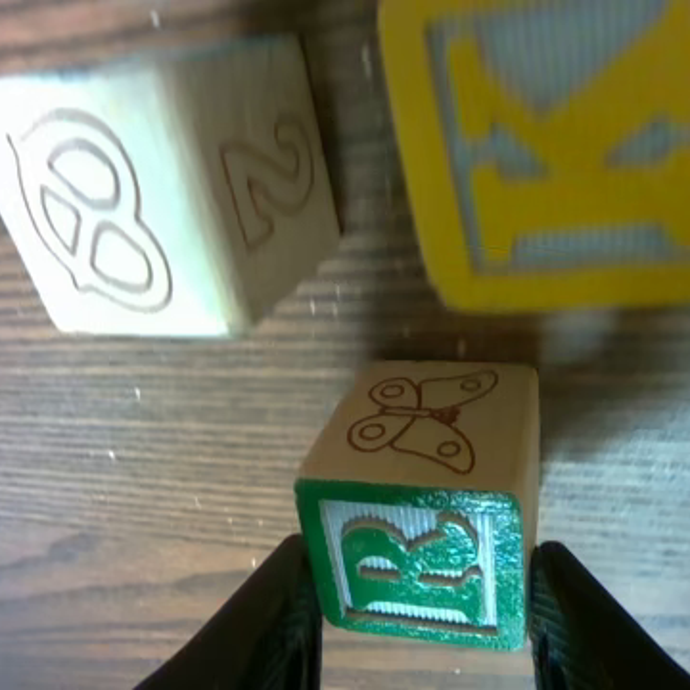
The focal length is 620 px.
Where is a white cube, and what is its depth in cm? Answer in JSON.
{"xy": [150, 156], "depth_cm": 6.4}
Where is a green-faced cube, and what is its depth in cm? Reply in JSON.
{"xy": [418, 480], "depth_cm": 7.8}
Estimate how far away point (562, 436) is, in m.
0.106
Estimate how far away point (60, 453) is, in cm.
15.0
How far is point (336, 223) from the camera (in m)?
0.094
